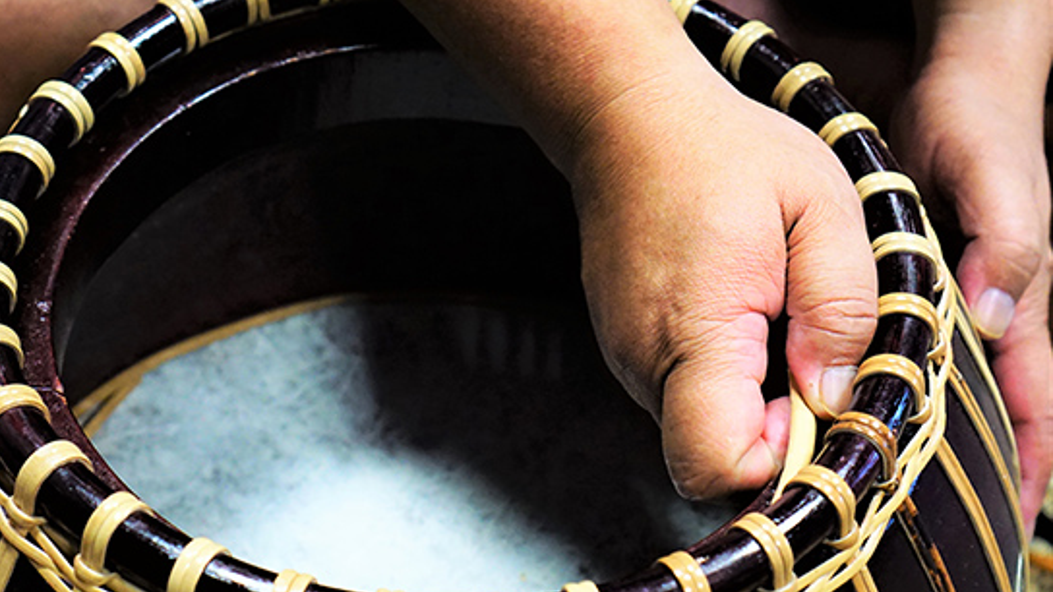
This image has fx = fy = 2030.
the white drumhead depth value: 807 mm
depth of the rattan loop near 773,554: 554 mm
